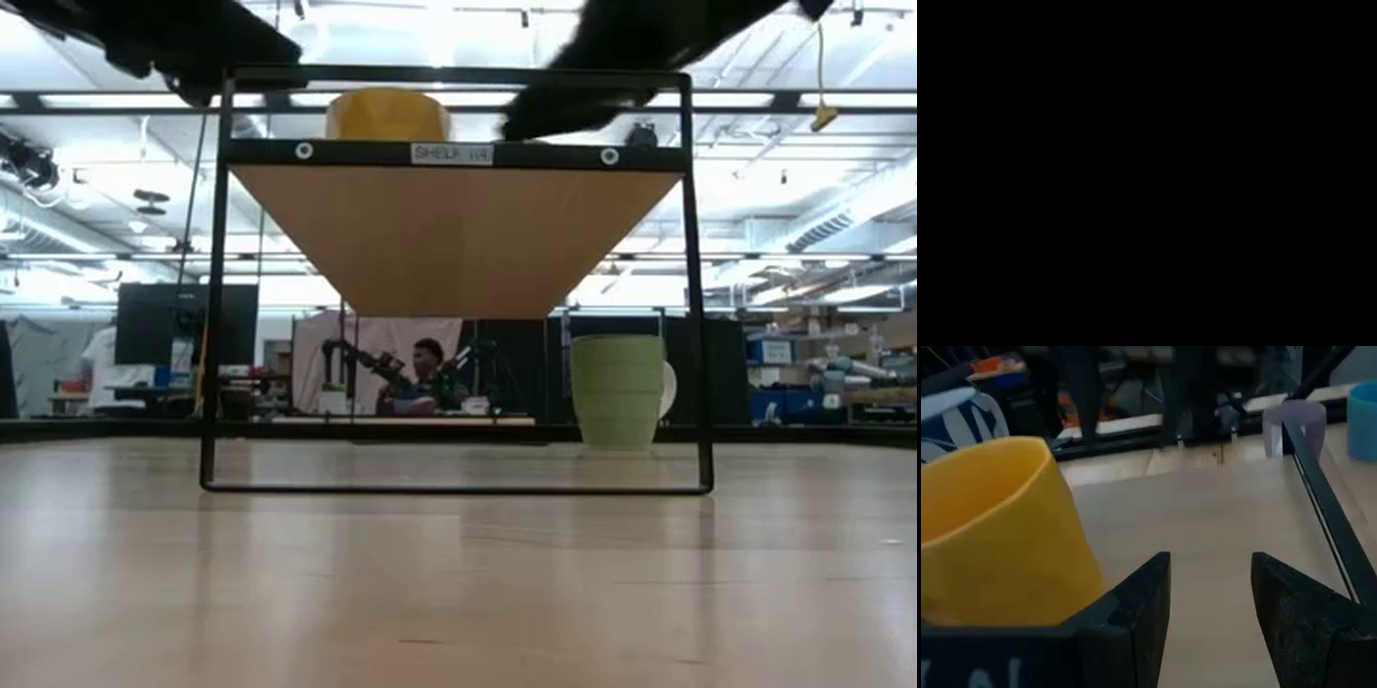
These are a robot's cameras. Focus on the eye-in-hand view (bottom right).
**Question:** How far laterally do the gripper fingers have to travel to be aligned with the orange mug seen at <970, 532> (centimeters)? A rough figure will do. Spell it out.
**Answer:** Left: eight centimetres

